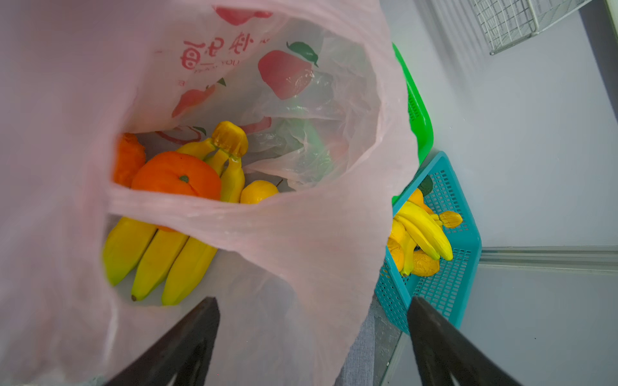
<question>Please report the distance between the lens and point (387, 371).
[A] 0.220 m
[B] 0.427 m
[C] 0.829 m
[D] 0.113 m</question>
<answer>[B] 0.427 m</answer>
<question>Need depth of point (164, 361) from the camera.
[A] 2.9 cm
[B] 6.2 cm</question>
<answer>[B] 6.2 cm</answer>
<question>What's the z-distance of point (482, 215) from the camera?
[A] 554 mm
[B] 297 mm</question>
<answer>[A] 554 mm</answer>
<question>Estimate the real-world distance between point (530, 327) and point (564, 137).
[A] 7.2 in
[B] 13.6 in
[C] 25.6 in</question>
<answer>[B] 13.6 in</answer>
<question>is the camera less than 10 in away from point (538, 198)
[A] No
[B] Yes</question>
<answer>[A] No</answer>
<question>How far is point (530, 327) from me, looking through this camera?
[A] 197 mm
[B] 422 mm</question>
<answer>[B] 422 mm</answer>
